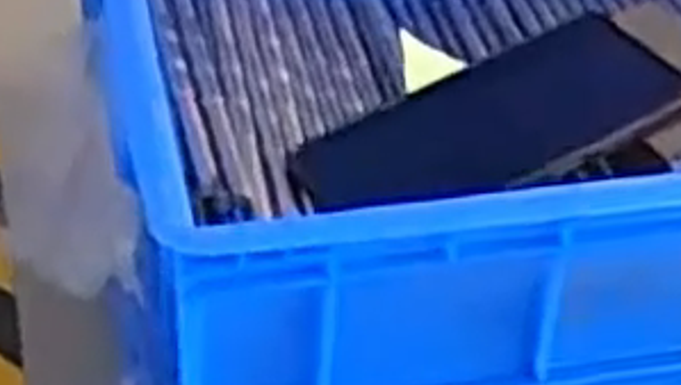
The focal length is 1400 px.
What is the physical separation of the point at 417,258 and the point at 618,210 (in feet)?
0.263

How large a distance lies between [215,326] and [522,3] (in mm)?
286

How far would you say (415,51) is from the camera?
659mm

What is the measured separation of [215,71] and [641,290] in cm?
21.9

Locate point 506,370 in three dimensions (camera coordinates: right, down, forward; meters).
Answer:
(0.071, 0.076, 0.595)

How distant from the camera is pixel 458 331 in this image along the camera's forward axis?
1.878 feet

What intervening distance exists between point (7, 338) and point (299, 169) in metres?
0.554

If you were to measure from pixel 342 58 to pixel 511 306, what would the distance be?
0.157m

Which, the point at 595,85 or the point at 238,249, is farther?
the point at 595,85

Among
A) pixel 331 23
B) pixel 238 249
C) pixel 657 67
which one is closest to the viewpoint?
pixel 238 249

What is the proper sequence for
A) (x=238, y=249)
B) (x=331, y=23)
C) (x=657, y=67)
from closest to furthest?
(x=238, y=249) → (x=657, y=67) → (x=331, y=23)

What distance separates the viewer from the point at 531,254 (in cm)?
54.3

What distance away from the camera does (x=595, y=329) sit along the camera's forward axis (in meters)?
0.585

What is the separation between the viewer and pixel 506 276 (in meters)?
0.551

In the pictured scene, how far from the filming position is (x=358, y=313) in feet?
1.780

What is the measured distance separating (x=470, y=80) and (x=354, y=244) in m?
0.125

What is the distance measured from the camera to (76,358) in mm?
1090

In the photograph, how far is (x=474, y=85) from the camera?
1.983 ft

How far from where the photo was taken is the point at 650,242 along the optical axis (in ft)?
1.819

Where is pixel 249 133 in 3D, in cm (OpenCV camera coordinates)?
(-3.9, -2.6, 61.0)

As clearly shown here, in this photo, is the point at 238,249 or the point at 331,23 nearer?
the point at 238,249

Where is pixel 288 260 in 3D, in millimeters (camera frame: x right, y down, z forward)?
(-19, 25, 508)
